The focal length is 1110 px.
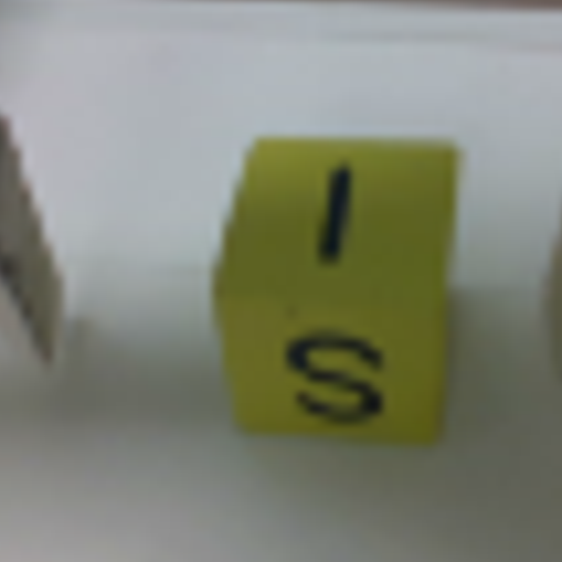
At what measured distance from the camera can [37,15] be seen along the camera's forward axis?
0.873 feet

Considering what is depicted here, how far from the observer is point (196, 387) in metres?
0.193

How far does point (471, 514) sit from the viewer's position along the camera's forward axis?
17.3cm

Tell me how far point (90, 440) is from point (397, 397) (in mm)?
53

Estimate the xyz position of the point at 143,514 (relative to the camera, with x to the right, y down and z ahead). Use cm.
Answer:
(-2.2, 3.7, 17.7)

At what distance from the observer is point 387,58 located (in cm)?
24.7

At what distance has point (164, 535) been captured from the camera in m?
0.174

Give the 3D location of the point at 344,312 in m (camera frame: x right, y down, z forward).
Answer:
(0.009, 0.005, 0.157)

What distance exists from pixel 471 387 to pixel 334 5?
112 mm

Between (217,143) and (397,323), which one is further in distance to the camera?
(217,143)

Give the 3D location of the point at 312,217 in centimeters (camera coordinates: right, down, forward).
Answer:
(0.5, -1.0, 16.8)

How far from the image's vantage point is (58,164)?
0.759 ft

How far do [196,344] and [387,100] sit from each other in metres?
0.074

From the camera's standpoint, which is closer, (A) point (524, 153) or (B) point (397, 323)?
(B) point (397, 323)

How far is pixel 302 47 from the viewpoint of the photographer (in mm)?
251

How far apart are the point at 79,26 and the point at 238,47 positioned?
3.9 centimetres

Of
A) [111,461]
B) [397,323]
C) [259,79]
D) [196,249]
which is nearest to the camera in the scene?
[397,323]

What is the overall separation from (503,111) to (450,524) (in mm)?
98

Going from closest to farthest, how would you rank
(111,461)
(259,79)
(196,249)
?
(111,461) → (196,249) → (259,79)

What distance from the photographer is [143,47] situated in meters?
0.255

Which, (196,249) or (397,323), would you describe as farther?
(196,249)

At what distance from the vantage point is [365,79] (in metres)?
0.243
